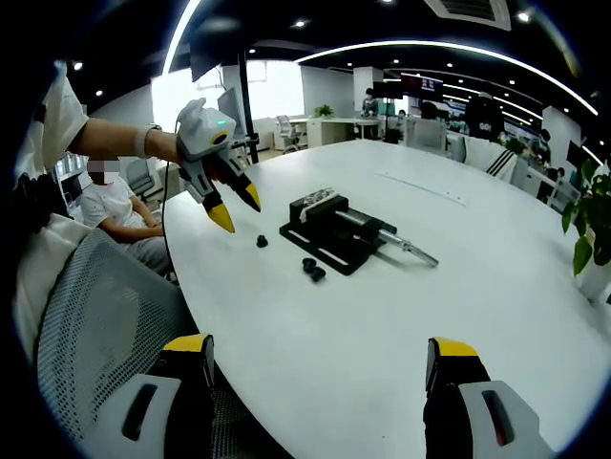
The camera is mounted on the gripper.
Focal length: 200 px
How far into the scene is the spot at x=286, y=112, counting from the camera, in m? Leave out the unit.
4.423
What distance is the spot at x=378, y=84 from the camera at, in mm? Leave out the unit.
2841
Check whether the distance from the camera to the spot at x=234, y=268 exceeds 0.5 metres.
No.
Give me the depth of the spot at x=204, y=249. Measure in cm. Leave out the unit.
31.5
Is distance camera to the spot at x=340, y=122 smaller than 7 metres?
Yes.
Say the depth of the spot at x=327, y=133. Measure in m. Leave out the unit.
3.712
